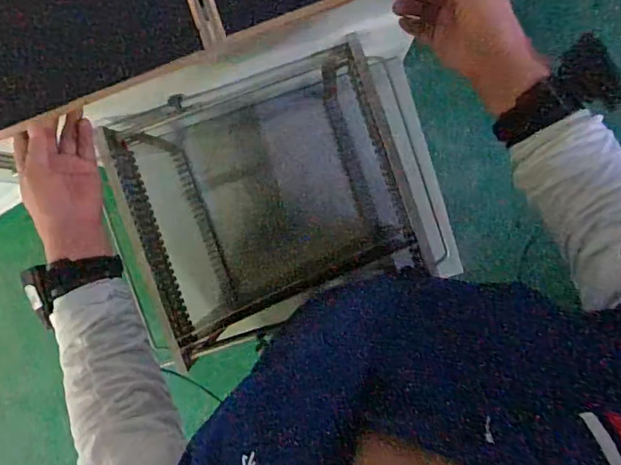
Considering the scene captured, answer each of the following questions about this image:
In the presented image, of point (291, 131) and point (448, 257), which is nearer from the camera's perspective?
point (448, 257)

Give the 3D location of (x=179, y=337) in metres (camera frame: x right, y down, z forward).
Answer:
(-0.215, 0.173, 0.821)

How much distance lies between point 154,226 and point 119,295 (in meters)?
0.329

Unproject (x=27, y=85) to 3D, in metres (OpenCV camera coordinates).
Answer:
(-0.325, -0.169, 0.564)

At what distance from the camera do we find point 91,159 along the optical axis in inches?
22.46

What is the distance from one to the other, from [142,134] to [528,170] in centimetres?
61.8

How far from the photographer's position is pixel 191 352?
33.22 inches

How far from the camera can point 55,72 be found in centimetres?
56.5

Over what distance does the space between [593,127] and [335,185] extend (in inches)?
21.85

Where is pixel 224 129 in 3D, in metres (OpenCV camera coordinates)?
(-0.171, -0.204, 0.993)

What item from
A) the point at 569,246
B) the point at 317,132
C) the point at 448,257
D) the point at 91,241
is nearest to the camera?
the point at 569,246

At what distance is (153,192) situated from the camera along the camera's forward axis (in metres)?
1.045

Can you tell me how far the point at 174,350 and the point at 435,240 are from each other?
17.56 inches

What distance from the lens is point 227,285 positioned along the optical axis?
1.045 metres

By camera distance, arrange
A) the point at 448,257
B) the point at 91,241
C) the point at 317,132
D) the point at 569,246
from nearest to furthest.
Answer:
1. the point at 569,246
2. the point at 91,241
3. the point at 448,257
4. the point at 317,132

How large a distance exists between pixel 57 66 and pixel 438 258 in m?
0.580

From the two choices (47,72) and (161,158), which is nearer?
(47,72)

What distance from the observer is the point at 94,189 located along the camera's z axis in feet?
1.866

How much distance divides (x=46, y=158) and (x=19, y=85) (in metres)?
0.104

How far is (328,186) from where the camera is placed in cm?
98.7

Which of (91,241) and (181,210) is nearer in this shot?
(91,241)

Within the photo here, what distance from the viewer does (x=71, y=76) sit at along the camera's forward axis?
56.4 centimetres

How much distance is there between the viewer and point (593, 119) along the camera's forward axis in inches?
18.40
